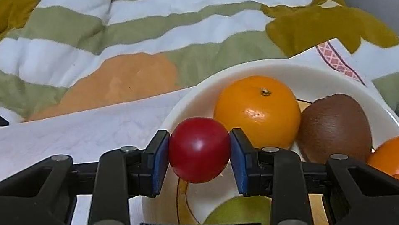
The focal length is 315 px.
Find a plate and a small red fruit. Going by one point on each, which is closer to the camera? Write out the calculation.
Plate: pixel (322, 74), depth ≈ 23.2 cm
Small red fruit: pixel (199, 155), depth ≈ 13.5 cm
Compare the depths: 13.5 < 23.2
Answer: small red fruit
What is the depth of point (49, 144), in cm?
21.6
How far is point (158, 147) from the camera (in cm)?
12.6
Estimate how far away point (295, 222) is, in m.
0.064
